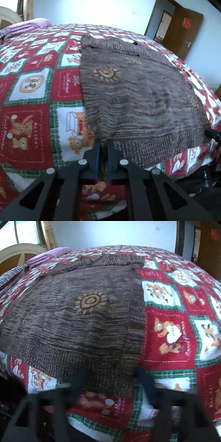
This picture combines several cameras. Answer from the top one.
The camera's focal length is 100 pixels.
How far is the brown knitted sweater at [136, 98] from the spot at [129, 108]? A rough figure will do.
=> approximately 1 inch
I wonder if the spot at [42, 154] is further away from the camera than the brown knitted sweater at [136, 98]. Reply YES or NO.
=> NO
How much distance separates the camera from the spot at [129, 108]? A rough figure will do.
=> approximately 6 inches
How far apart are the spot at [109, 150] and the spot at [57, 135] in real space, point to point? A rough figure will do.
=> approximately 3 inches
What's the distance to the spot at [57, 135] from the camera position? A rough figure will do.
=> approximately 5 inches
